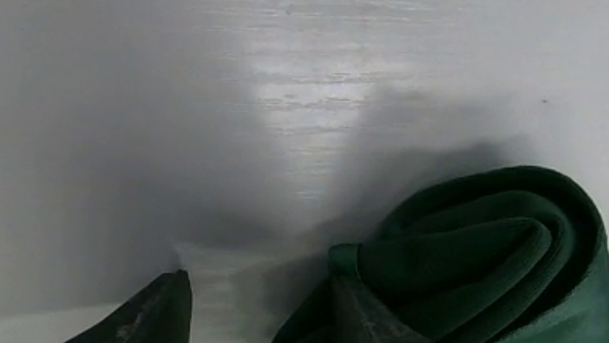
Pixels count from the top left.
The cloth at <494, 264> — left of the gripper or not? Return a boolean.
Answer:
False
